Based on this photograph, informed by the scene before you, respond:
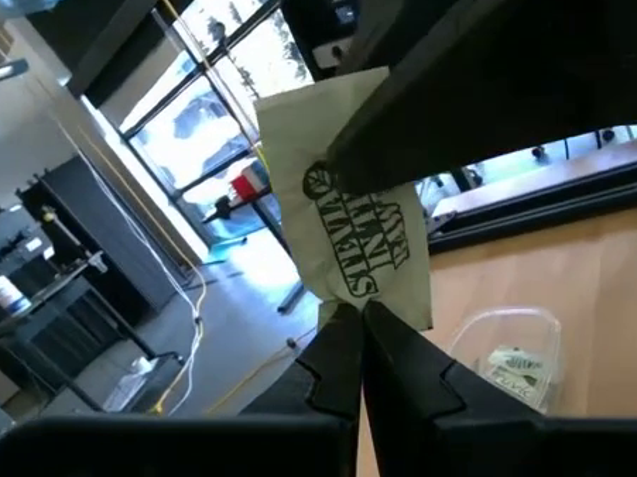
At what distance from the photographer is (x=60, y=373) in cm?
283.0

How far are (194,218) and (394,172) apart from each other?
5260 mm

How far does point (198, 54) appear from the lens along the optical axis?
390.9 centimetres

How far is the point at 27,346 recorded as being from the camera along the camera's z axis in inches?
106.17

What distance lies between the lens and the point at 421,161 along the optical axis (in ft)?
0.34

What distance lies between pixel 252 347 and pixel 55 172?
2.66 meters

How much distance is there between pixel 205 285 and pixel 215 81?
77.83 inches

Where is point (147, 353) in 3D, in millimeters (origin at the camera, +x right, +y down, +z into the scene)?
(-1255, 846, 3322)

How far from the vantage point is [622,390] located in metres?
0.34

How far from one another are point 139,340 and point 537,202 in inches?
127.72

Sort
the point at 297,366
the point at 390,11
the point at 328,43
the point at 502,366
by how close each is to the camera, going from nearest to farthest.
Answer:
the point at 297,366 → the point at 390,11 → the point at 328,43 → the point at 502,366

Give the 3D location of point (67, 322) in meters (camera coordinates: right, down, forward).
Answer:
(-1.682, 0.563, 3.022)

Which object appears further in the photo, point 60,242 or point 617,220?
point 60,242

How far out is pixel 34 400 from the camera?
3.96m

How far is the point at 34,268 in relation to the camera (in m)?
2.88

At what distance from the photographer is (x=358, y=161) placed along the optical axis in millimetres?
104

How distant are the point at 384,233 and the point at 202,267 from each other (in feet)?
17.17

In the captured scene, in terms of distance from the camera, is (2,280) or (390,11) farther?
(2,280)

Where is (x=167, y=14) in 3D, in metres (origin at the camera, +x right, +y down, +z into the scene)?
(-1.270, -1.879, 3.850)

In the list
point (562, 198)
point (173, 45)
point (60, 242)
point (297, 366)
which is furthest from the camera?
point (173, 45)

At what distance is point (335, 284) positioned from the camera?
0.12 m

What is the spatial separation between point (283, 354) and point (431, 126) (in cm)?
256.1

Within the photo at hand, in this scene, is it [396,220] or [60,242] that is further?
[60,242]
